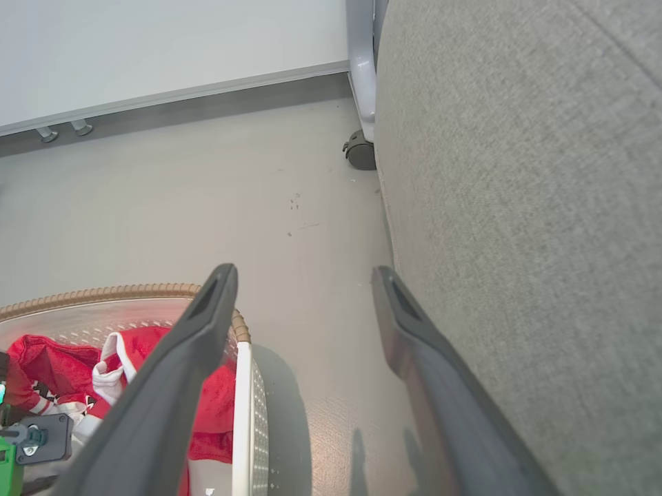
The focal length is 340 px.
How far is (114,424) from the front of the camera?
5.4 cm

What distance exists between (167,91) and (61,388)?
1.696 feet

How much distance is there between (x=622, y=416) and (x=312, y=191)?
1.524 feet

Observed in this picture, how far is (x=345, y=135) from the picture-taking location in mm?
587

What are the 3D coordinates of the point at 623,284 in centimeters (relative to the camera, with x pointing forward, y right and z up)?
(9.4, 7.5, -0.9)

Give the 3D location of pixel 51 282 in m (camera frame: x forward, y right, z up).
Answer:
(0.468, -0.432, -0.053)

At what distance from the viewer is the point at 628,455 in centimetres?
8.7

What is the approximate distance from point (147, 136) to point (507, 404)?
0.73 metres

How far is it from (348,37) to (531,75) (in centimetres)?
50.2

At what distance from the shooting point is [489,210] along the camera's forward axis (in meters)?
0.14

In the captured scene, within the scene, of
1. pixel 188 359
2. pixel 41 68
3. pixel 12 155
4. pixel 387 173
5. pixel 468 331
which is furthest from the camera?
pixel 12 155

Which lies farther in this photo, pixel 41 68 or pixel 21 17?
pixel 41 68

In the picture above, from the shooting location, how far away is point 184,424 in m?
0.07

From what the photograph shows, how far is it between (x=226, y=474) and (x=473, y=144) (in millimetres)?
359

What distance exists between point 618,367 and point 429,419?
58 millimetres

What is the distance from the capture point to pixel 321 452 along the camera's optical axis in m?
0.33

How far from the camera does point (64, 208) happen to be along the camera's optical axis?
0.55 meters

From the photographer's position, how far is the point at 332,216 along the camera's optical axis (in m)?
0.49

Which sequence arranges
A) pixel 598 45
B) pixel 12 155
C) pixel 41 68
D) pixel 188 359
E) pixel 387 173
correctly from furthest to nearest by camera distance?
pixel 12 155 → pixel 41 68 → pixel 387 173 → pixel 598 45 → pixel 188 359

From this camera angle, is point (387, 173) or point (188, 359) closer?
point (188, 359)

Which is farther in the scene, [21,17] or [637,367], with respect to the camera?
[21,17]

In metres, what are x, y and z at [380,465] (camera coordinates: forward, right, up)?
(0.327, 0.047, -0.207)

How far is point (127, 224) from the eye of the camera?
1.701 ft
